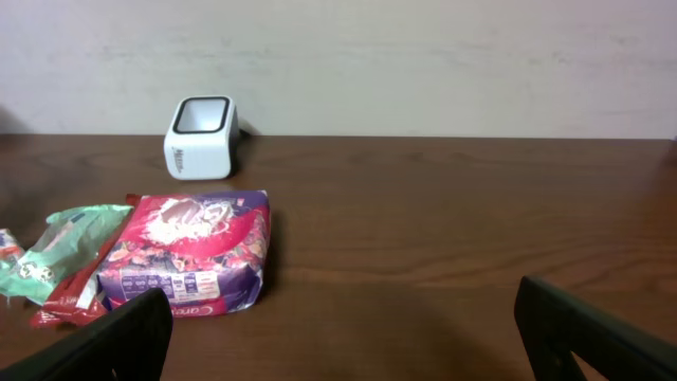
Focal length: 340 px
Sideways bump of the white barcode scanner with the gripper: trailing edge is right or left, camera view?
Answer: right
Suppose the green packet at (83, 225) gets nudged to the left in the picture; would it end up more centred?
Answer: no
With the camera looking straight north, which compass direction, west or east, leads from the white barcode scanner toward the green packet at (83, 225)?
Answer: west
